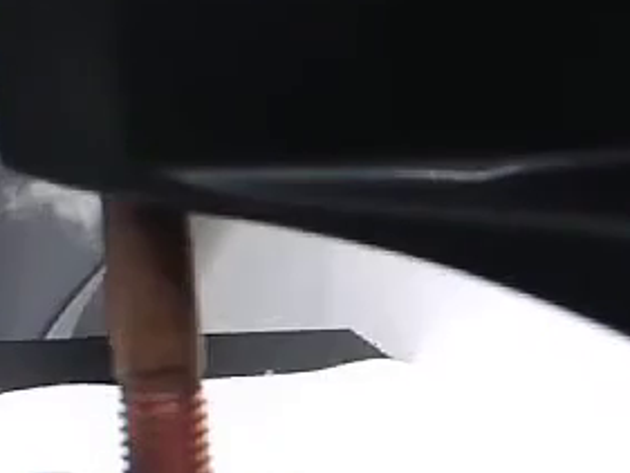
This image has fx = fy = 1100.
**Question:** What's the depth to the bolt at x=155, y=359? (in mm)
**Answer:** 106 mm

**Question:** pixel x=601, y=164 vs pixel x=514, y=406, which is further away
**Answer:** pixel x=514, y=406

**Question:** Please report the distance between the lens and pixel x=545, y=146. (in mm)
**Answer:** 96 mm

**Question:** how far away is pixel x=400, y=207 from the camera in this shot
(in mm)
**Answer:** 93 mm

